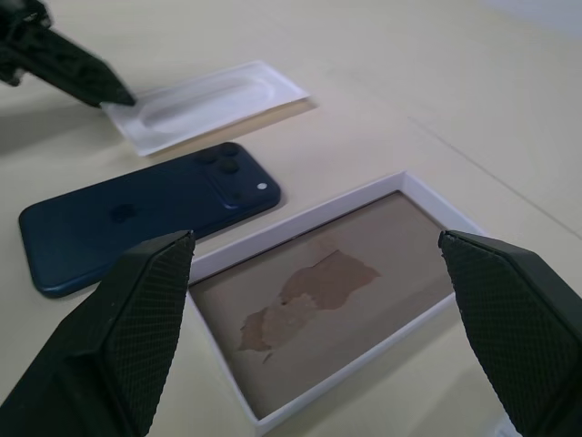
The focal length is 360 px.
[request] i need the depth for pixel column 205, row 355
[reply] about 17.4 centimetres
[request] I'd like the distance from the camera to pixel column 256, row 152.
[reply] about 28.6 centimetres
[request] How long would a straight line from pixel column 414, row 284 to pixel column 205, row 355 be?
[reply] about 11.9 centimetres
[request] Estimate how far from the lens pixel column 244, row 98 is.
[reply] about 34.5 centimetres
